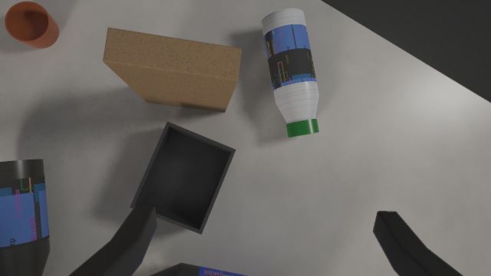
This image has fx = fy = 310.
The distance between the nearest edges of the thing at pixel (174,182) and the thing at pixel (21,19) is 0.134 m.
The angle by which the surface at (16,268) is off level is 28°.
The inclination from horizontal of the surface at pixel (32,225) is 55°.
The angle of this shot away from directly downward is 8°.
